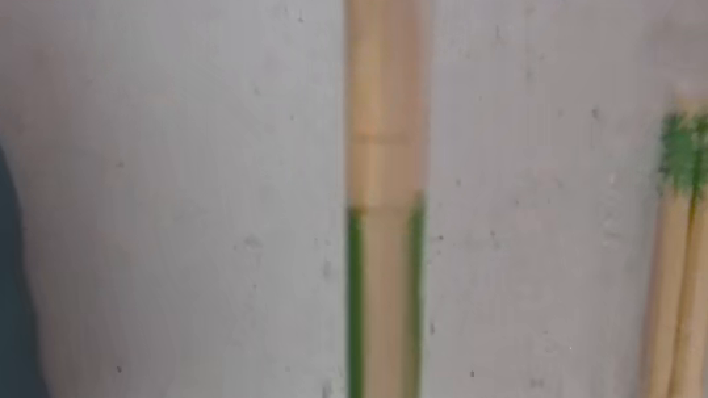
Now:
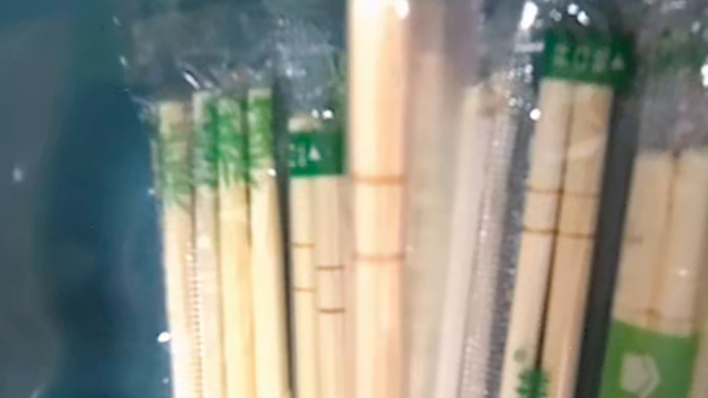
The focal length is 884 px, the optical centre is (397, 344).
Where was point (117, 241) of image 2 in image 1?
out of view
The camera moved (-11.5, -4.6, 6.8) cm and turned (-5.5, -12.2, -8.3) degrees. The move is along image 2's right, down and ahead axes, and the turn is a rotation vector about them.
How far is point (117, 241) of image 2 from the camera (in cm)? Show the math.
Same point in image 1: out of view, so can't triangulate
Depth ≈ 15.0 cm
